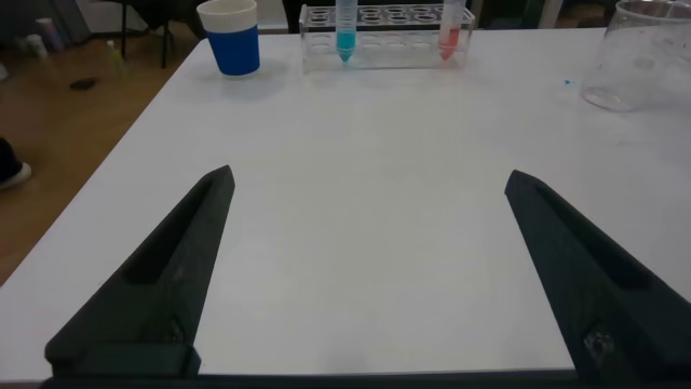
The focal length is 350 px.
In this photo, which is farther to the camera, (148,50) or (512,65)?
(148,50)

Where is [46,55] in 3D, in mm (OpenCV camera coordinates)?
(-2092, -984, 2468)

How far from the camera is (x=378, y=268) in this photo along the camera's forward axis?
263mm

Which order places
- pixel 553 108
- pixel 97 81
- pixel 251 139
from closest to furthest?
pixel 251 139 < pixel 553 108 < pixel 97 81

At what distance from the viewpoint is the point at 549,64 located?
0.519 meters

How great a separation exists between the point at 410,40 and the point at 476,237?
363 millimetres

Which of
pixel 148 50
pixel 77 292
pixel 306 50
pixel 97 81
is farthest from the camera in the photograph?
pixel 148 50

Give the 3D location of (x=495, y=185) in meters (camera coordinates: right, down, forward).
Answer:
(0.147, -0.008, 0.328)

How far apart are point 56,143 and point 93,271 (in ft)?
6.090

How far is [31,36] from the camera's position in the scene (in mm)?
2446

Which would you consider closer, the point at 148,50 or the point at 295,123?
the point at 295,123

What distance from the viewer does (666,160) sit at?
1.148ft

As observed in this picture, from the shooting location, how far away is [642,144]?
0.371 m

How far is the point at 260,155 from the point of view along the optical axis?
0.369 metres

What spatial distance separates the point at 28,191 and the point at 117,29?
1903mm

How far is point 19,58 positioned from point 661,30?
3422mm

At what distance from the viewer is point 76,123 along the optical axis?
1.791m

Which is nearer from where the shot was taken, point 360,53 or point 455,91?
point 455,91

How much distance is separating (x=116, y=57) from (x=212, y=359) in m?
2.444

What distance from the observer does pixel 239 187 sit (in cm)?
33.2

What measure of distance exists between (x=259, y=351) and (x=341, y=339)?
0.053m

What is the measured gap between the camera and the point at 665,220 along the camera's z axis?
0.957 ft

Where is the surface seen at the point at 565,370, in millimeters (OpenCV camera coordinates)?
(135, 106, 207)
